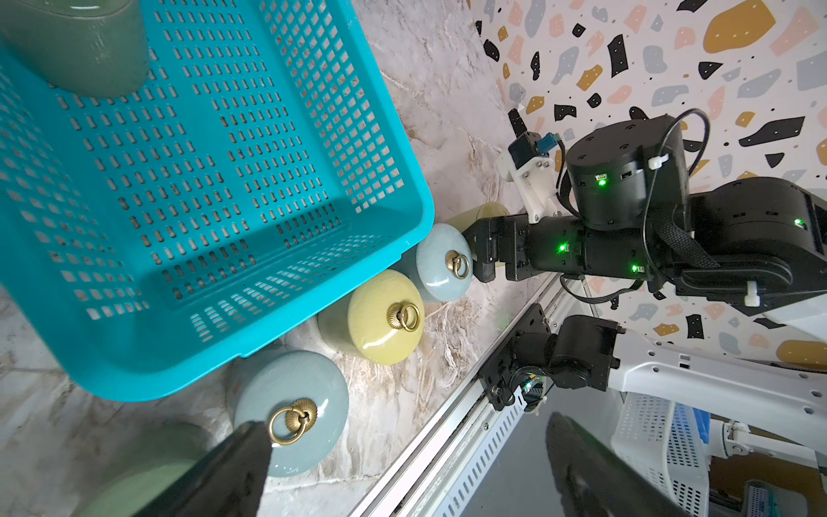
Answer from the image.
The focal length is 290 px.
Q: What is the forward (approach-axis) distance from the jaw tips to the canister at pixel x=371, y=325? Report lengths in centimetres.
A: 13.7
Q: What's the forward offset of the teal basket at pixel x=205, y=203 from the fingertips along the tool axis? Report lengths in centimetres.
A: 19.2
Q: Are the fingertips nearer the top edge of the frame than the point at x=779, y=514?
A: yes
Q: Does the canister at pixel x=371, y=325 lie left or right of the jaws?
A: left
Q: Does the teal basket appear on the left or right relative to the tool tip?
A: left
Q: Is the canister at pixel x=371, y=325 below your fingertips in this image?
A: no
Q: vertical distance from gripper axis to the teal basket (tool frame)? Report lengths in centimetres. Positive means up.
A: 1.9
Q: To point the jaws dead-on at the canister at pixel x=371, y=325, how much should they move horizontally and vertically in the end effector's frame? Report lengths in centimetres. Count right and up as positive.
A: (-3.2, -6.5)
